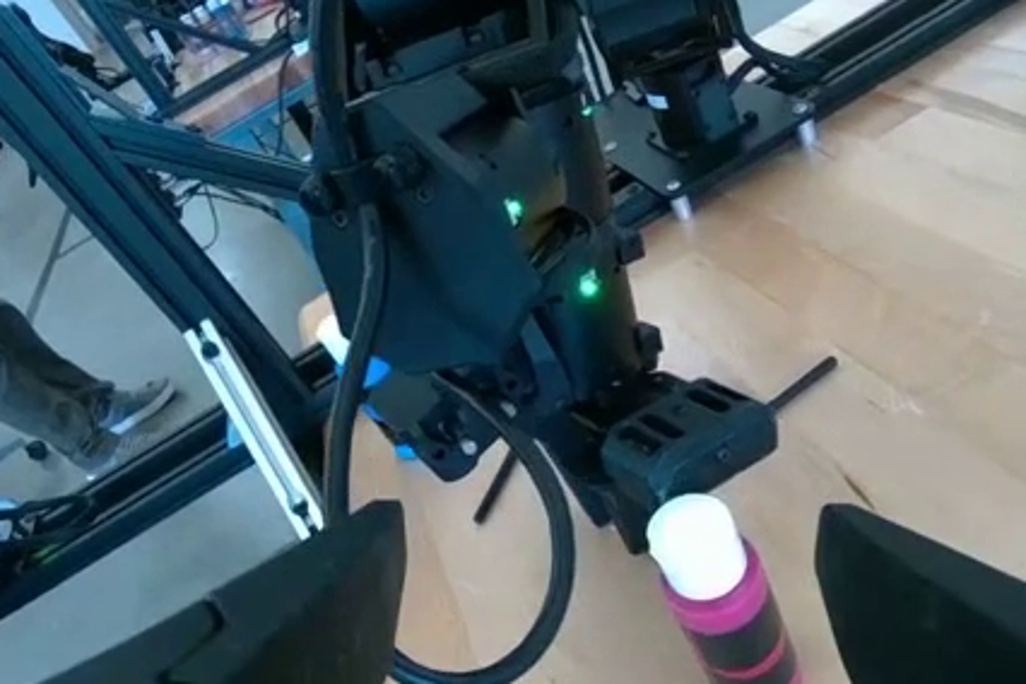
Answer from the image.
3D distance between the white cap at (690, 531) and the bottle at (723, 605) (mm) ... 30
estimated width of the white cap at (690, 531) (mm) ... 26
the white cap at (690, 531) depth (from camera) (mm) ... 237
